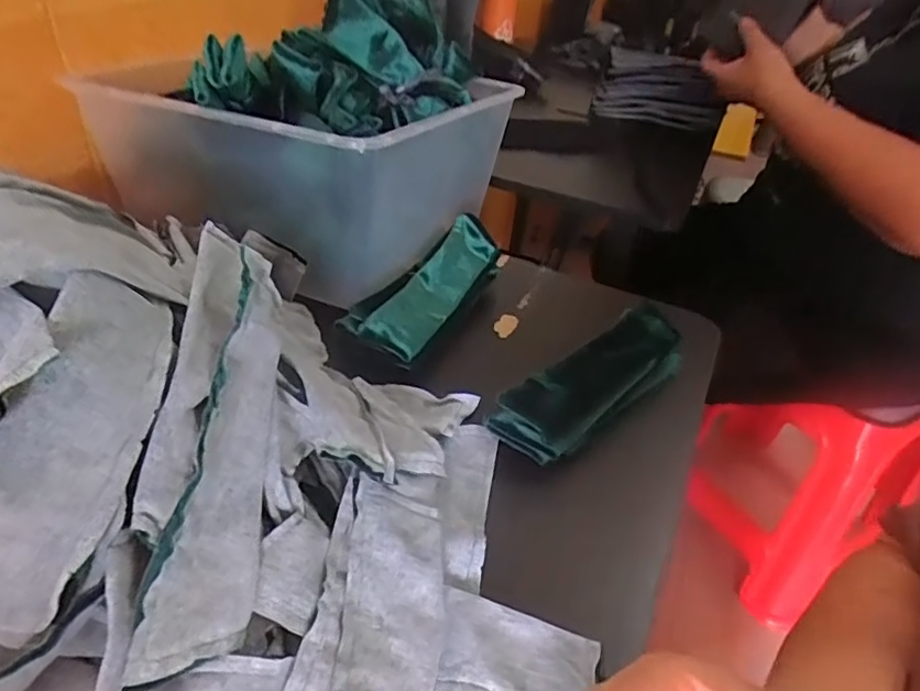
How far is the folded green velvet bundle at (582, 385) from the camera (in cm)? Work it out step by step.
Opposite edges: (505, 443), (677, 330)
True span ≈ 14.6 cm
Span in pixels = √((677 − 505)² + (443 − 330)²) = 206 px
Focal length ≈ 620 px
Distance from the camera = focal length × true span / span in pixels = 620 × 14.6 / 206 = 43.9 cm
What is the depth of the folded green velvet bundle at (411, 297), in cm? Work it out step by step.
Opposite edges: (369, 343), (492, 239)
True span ≈ 13.2 cm
Span in pixels = √((492 − 369)² + (343 − 239)²) = 161 px
Distance from the camera = focal length × true span / span in pixels = 620 × 13.2 / 161 = 50.8 cm
